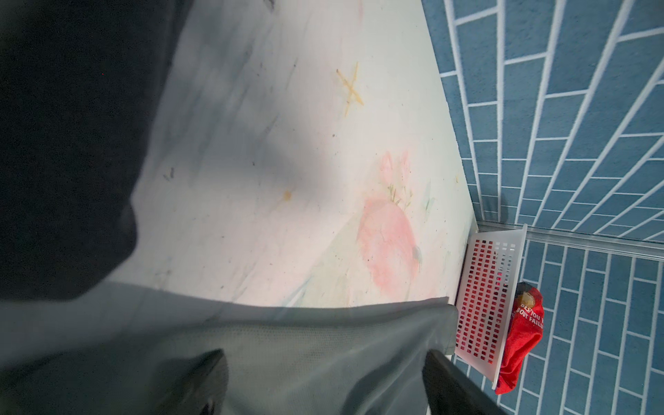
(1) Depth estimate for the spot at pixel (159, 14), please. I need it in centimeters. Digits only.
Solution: 6.7
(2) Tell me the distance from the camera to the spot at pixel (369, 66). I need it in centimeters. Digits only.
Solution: 15.7
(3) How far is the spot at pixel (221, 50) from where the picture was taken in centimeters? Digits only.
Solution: 8.3
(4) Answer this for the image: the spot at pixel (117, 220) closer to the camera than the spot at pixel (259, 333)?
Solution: Yes
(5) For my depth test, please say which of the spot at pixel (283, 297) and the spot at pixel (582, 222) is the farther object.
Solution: spot at pixel (582, 222)
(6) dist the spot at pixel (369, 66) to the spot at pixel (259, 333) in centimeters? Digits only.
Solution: 16.8
